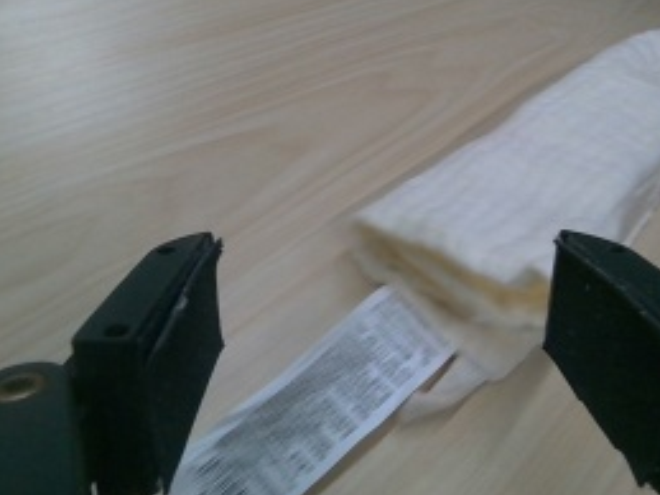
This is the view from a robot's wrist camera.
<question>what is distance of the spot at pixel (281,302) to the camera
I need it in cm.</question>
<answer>17.6cm, roughly.</answer>
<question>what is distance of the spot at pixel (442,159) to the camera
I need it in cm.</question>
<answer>23.4cm, roughly.</answer>
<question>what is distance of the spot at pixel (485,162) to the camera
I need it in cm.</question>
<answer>20.9cm, roughly.</answer>
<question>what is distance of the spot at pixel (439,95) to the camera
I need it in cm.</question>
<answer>26.2cm, roughly.</answer>
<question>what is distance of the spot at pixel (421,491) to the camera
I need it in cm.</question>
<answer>15.0cm, roughly.</answer>
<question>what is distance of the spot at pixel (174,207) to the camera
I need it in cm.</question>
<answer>19.0cm, roughly.</answer>
